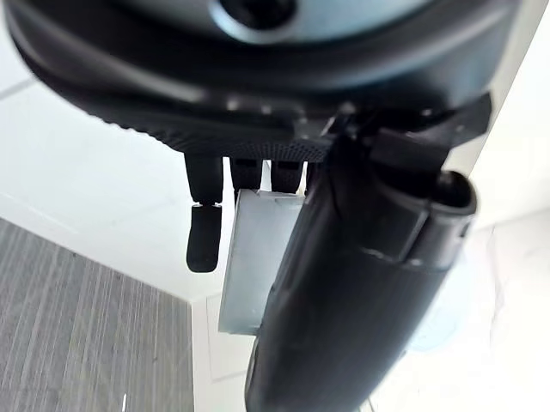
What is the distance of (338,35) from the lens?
0.045 metres

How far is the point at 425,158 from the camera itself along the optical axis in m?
0.054

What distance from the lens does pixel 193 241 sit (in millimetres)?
129

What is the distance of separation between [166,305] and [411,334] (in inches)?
56.70

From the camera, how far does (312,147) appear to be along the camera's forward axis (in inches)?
2.73

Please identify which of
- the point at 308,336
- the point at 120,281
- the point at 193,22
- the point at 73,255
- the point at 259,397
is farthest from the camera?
the point at 120,281

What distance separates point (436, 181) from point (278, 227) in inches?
2.59

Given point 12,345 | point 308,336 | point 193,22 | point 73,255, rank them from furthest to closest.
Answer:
point 73,255
point 12,345
point 308,336
point 193,22

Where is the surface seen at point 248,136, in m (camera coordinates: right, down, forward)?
(-0.008, -0.018, 0.058)

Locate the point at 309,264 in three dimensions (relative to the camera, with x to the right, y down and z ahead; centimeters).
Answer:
(0.5, 1.1, 5.9)

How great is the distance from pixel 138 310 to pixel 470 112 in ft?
4.340

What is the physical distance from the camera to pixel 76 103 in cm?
5.3

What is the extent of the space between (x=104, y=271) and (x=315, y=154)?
1196mm

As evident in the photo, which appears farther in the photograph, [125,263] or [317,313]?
[125,263]

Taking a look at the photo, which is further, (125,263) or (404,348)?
(125,263)

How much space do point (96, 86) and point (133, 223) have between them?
0.953 m

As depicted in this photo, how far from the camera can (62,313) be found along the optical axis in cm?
80.6

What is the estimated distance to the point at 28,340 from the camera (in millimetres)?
693

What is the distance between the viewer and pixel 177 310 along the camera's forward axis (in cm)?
136.6

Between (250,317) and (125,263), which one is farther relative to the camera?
(125,263)

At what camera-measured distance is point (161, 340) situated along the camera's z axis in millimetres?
1180

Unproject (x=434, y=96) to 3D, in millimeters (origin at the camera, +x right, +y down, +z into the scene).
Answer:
(29, -24, 51)

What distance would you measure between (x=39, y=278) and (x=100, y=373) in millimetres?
369
